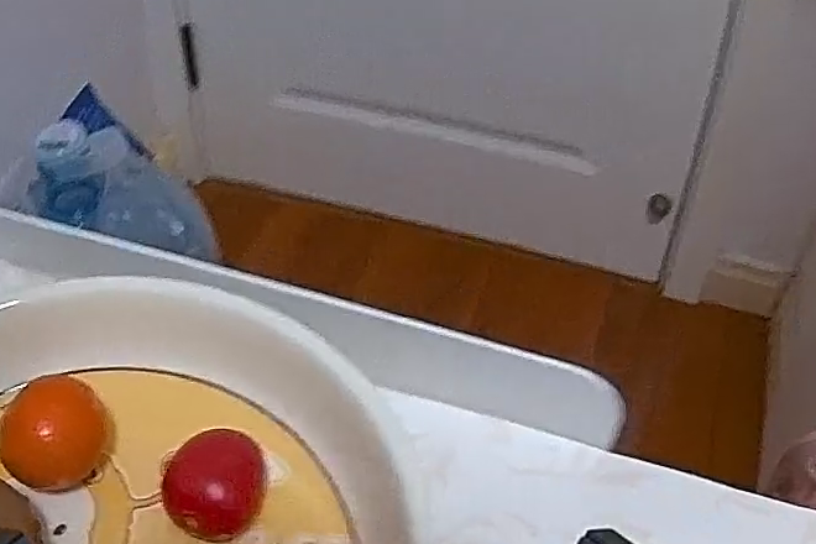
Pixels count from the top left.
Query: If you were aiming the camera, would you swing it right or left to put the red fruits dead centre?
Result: left
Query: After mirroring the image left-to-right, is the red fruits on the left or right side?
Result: right
